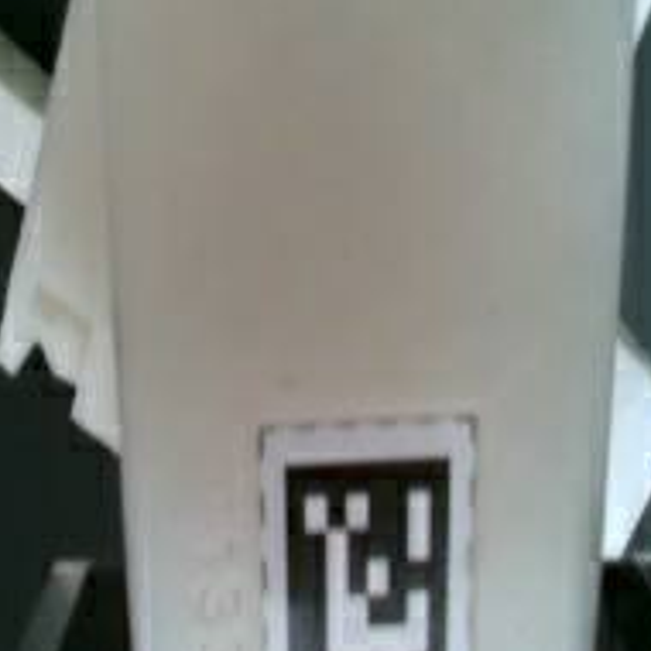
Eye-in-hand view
| lens-to-point at x=618, y=481 distance | 109 mm |
| the point at x=419, y=234 observed depth | 60 mm |
| the point at x=8, y=618 depth (from camera) | 273 mm |
| estimated depth of the point at x=382, y=464 | 63 mm |
| distance from the point at x=618, y=481 to the point at x=351, y=525 | 71 mm |
| the point at x=351, y=525 camera range | 64 mm |
